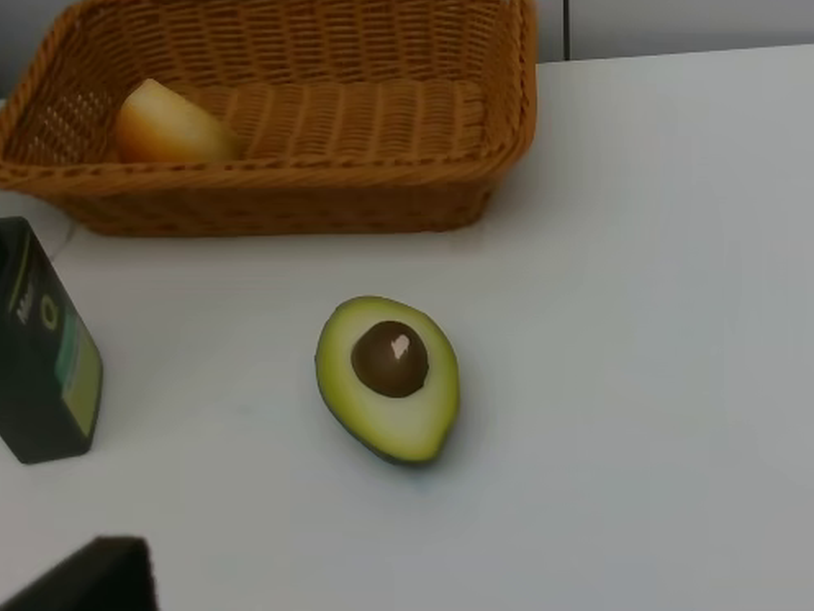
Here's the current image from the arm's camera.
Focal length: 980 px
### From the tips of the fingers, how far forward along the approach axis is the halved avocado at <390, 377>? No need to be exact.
12 in

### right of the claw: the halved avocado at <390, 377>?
No

